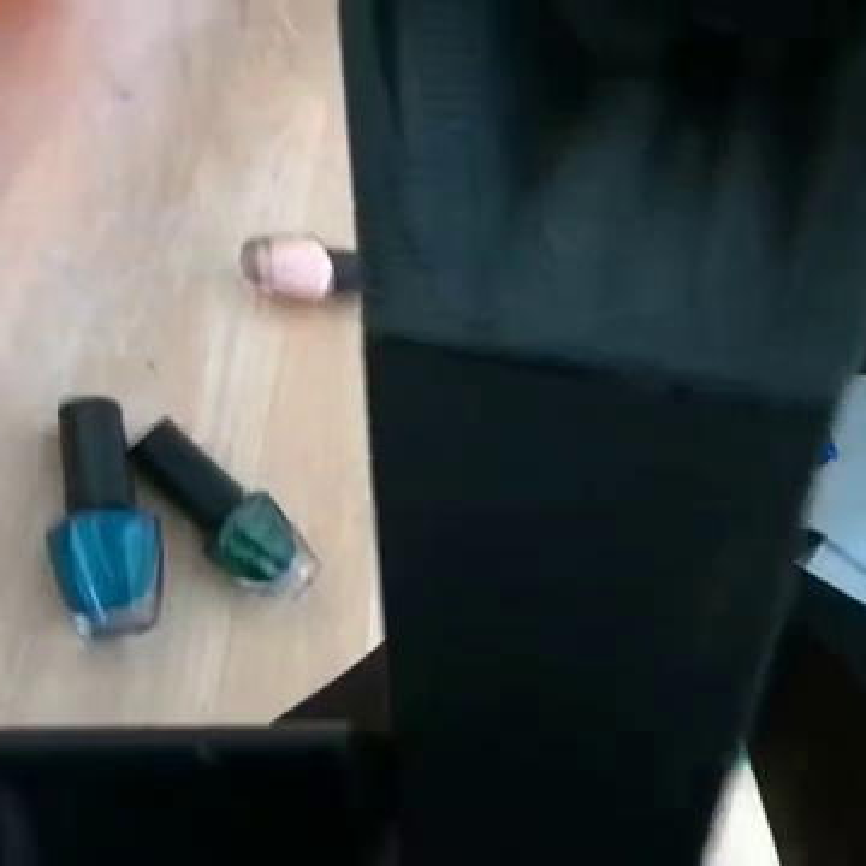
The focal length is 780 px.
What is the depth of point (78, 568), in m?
0.182
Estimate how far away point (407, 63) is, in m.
0.044
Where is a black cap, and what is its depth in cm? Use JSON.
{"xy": [92, 436], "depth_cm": 20.0}
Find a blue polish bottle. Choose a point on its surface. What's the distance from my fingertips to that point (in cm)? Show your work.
Where the fingertips would meet: pixel (618, 566), depth ≈ 10.9 cm
Blue polish bottle: pixel (102, 542), depth ≈ 18.7 cm
Ahead = object depth - fingertip depth = 18.7 - 10.9 = 7.8 cm
Right of the fingertips ≈ -11.8 cm
Down from the fingertips ≈ 0.8 cm
Total distance = sqrt(ahead^2 + right^2 + down^2) = sqrt(7.8^2 + (-11.8)^2 + 0.8^2) = 14.2 cm
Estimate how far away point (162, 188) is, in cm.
27.4
